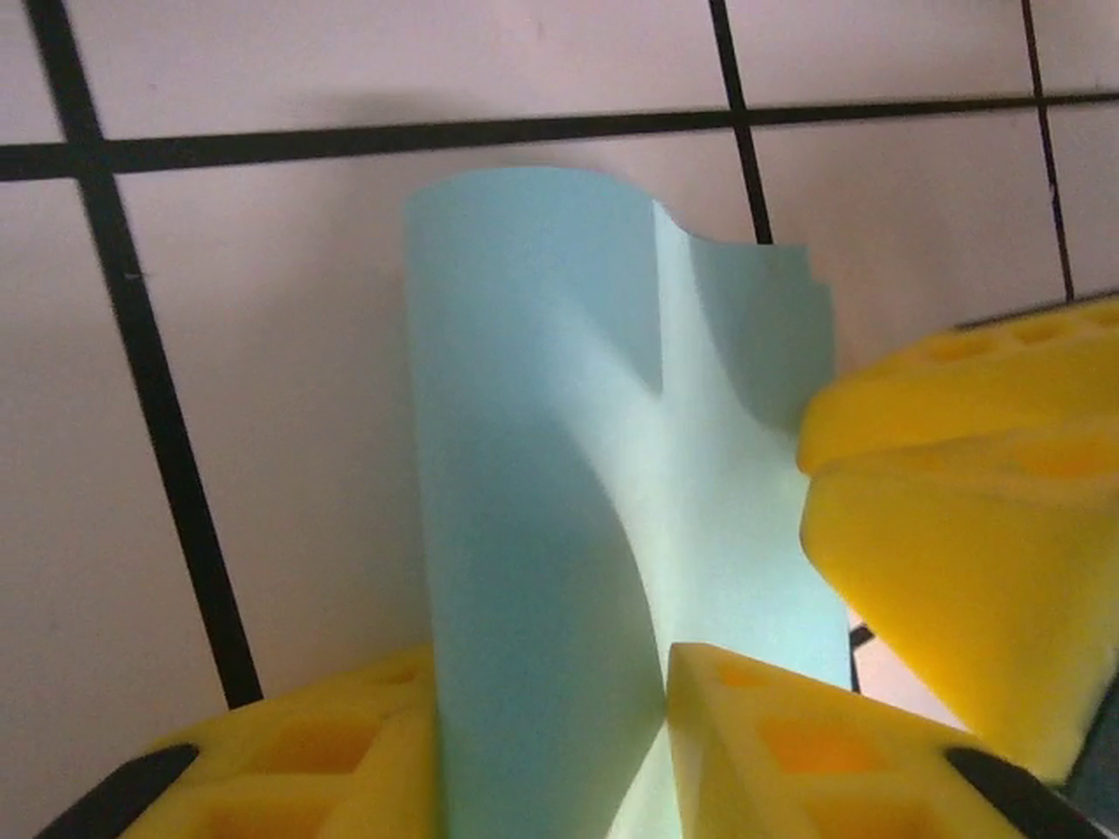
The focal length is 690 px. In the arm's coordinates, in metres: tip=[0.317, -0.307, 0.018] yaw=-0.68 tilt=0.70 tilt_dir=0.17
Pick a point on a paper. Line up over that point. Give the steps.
Paper: at (619, 367)
Where the gripper would land: (566, 675)
Error right in the picture ~ -0.002 m
Error up in the picture ~ 0.039 m
Picture right, in the arm's axes = (cos(yaw), sin(yaw)) = (cos(-0.68), sin(-0.68)) = (0.778, -0.629)
Picture up, in the arm's axes = (-sin(yaw), cos(yaw)) = (0.629, 0.778)
Move = error right * picture right + error up * picture up = -0.002 * (0.778, -0.629) + 0.039 * (0.629, 0.778) = (0.023, 0.032) m
New position = tip + move = (0.317, -0.307) + (0.023, 0.032) = (0.340, -0.275) m
Distance to move = sqrt(0.023**2 + 0.032**2) = 0.039 m
Already lined up (within 0.02 m)? 0.039 >= 0.02, so no
